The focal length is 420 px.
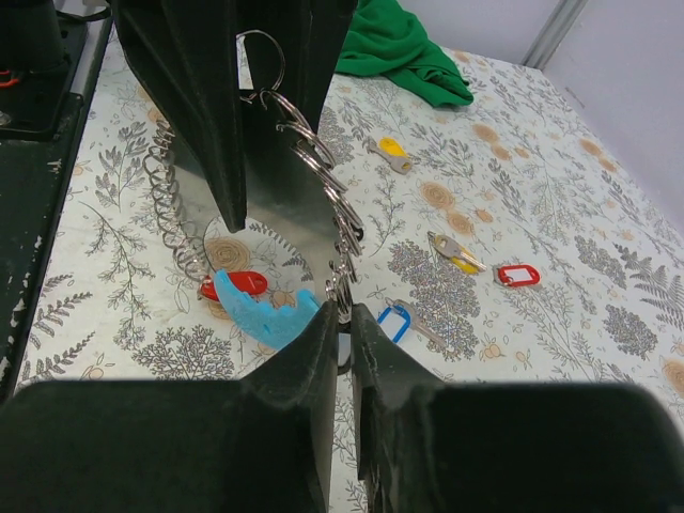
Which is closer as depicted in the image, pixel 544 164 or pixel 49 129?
pixel 49 129

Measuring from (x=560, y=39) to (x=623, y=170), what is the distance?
31.0 cm

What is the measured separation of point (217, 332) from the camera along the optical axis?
0.280m

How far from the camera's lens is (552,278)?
0.419m

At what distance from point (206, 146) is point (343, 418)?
7.68 inches

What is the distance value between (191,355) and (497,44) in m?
0.791

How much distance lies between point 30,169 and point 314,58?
29.3cm

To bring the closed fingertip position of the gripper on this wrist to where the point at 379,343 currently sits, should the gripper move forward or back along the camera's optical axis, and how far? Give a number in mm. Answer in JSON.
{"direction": "back", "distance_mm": 46}

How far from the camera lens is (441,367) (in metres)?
0.316

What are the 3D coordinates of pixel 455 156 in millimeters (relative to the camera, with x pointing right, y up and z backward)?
(133, 127, -505)

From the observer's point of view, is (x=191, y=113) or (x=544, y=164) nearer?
(x=191, y=113)

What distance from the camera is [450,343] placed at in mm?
331

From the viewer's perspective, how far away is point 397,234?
1.278ft

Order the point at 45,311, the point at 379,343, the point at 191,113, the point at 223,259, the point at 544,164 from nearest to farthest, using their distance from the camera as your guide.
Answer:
the point at 379,343 → the point at 191,113 → the point at 45,311 → the point at 223,259 → the point at 544,164

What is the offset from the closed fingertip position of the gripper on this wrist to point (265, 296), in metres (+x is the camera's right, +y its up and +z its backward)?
(-0.058, -0.007, -0.158)

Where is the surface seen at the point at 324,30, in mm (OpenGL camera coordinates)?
(-7, 70, -127)

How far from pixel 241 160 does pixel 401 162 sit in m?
0.338

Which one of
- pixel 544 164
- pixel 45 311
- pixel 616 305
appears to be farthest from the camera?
pixel 544 164

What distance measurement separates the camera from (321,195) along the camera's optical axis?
142mm

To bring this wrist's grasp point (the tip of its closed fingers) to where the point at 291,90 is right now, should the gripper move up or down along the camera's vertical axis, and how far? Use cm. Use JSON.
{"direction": "up", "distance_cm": 7.5}

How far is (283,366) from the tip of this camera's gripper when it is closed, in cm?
6.2

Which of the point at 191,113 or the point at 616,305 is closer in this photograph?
the point at 191,113

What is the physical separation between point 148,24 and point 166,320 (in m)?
0.190

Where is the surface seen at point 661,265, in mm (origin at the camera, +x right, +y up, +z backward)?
(376, -5, -494)

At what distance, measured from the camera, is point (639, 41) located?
633 millimetres

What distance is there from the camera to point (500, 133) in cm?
57.8

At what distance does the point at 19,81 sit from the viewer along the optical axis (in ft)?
1.155
